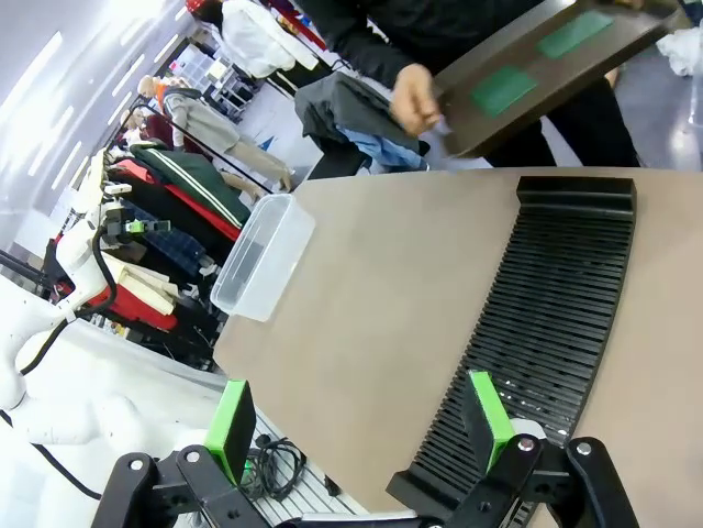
Question: Which sits in front relative to the camera, the spot at pixel <331, 140> or the long black slotted rack at <550, 319>?
Answer: The long black slotted rack at <550, 319> is closer.

Question: Give the 3D distance separating the spot at pixel <32, 250> and the long black slotted rack at <550, 319>. Answer in m.
Answer: I get 7.24 metres.

Question: What depth would a depth sensor at the camera report for the spot at pixel <368, 293>? Answer in m.
Answer: It's about 0.75 metres away.

Question: Which one is less deep in the scene, the spot at pixel <101, 184> or the spot at pixel <97, 26>?
Answer: I'd say the spot at pixel <101, 184>.

Question: Depth estimate for the spot at pixel <401, 385>, please. Answer in m.
Answer: I'd say 0.59 metres.

Question: Give me the depth of the spot at pixel <32, 250>. Answer in m.
Answer: Somewhere near 5.06 metres.

Question: Straight-line distance, the spot at pixel <368, 293> to the spot at pixel <101, 184>? Answer in m.
Answer: The distance is about 1.70 metres.

